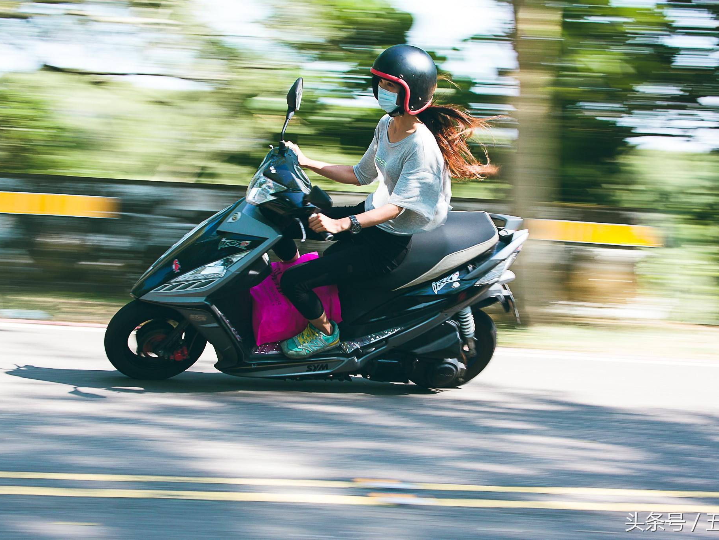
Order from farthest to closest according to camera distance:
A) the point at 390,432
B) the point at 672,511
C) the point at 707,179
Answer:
the point at 707,179, the point at 390,432, the point at 672,511

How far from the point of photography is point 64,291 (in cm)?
766

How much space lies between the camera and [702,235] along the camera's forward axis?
8820 mm

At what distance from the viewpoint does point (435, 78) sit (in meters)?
4.54

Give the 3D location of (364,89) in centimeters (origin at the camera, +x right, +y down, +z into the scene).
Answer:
(6, -214, 973)

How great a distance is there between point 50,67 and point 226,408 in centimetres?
696

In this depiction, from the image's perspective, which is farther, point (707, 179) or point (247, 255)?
point (707, 179)

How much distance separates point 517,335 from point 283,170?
333 cm

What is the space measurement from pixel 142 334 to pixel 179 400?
464 millimetres

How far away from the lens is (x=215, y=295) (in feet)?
15.1

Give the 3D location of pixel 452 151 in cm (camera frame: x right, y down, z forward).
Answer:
(55, -70, 484)

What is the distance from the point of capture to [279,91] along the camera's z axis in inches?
388

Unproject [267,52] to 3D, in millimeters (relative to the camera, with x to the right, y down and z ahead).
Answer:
(-1106, -2613, 9859)

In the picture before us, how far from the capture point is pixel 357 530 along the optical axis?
3010 millimetres

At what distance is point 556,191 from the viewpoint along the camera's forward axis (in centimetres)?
884

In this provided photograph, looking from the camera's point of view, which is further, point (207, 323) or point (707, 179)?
point (707, 179)

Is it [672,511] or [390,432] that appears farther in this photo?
[390,432]

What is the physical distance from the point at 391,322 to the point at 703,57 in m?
6.18

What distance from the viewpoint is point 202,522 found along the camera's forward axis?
3.01 m

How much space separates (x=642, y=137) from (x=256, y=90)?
4.52 metres

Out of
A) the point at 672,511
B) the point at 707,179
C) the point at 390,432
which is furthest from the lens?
the point at 707,179

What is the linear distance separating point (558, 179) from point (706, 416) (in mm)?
4531

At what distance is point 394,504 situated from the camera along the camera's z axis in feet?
10.7
